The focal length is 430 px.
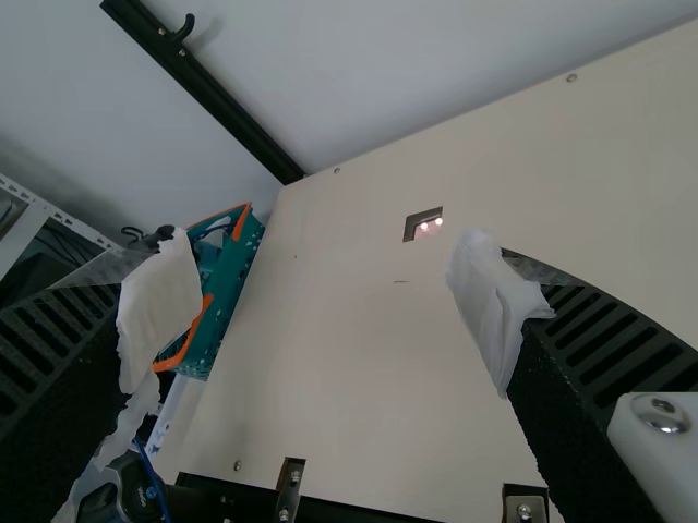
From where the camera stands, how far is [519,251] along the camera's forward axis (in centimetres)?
51.2

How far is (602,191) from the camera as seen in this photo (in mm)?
486

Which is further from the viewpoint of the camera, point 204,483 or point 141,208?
point 141,208

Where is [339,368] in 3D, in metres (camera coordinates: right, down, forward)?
(-0.014, 0.145, 0.577)

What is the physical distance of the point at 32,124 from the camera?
1045 mm

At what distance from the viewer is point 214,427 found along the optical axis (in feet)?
2.169

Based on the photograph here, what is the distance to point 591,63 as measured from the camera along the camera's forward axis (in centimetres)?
61.1

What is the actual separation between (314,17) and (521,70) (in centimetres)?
34.4

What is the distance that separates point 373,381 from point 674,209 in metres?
0.376

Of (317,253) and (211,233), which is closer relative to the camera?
(317,253)

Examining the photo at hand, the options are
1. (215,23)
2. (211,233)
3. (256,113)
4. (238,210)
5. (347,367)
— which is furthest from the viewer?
(211,233)

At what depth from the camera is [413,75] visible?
0.732m

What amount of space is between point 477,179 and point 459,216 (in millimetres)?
66

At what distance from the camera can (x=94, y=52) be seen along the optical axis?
828 mm

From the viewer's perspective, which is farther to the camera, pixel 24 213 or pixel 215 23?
pixel 24 213

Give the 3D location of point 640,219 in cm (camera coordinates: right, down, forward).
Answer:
(30.4, -4.3, 44.3)

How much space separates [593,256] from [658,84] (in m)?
0.252

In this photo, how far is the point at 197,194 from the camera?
114.9 cm

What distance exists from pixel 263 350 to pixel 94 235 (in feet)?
2.774

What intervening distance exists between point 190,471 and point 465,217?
552 millimetres

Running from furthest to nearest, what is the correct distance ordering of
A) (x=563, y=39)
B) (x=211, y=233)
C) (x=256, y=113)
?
(x=211, y=233) → (x=256, y=113) → (x=563, y=39)

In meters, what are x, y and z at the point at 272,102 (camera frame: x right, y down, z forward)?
(-0.154, -0.312, 0.844)

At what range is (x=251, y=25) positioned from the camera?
0.718m
